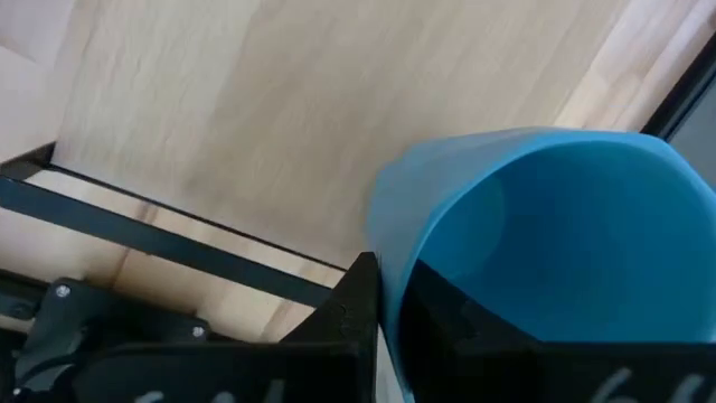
Query: For the spot at [547, 219] and the spot at [345, 176], which is farther from the camera?
Result: spot at [345, 176]
Query: For the spot at [257, 195] and the spot at [299, 330], which is farther from the camera?
Result: spot at [257, 195]
Query: Where along the depth axis is the spot at [83, 171], counting from the camera? Measure in mm.
Result: 148
Query: From the camera, how far is the spot at [208, 92]? Measure in mm.
Result: 146
Query: What's the depth to the spot at [219, 223]? Measure in mm.
Result: 167
